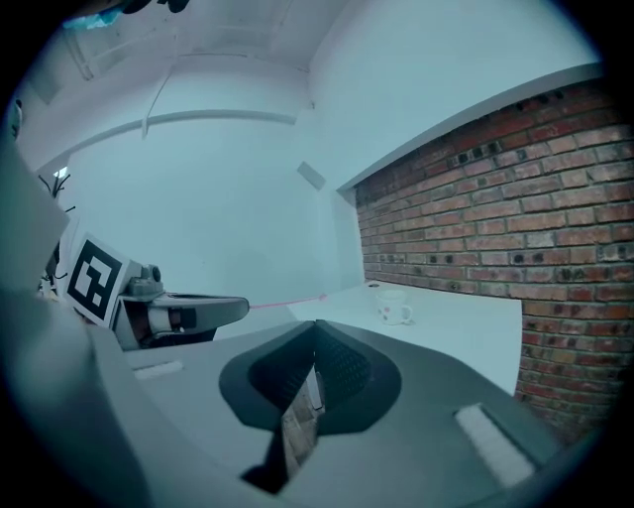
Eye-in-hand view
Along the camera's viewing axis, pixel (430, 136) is 43.1 cm out.
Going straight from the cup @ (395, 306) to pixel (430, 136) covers 67.0 cm.
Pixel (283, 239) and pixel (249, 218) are 25.3 cm apart.
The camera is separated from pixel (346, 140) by 79.4 cm.
